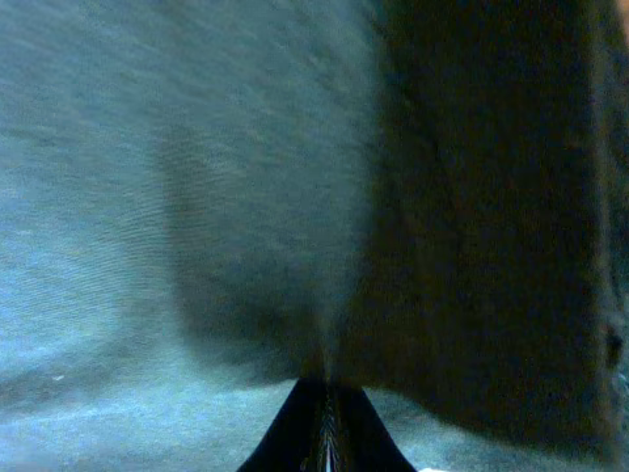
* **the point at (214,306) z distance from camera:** 0.081 m
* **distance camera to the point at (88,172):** 0.064 m
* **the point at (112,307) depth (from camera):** 0.085 m
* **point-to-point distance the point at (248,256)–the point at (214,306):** 0.016 m
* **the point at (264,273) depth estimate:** 0.074 m
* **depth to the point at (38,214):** 0.071 m
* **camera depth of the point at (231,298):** 0.079 m
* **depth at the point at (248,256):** 0.072 m
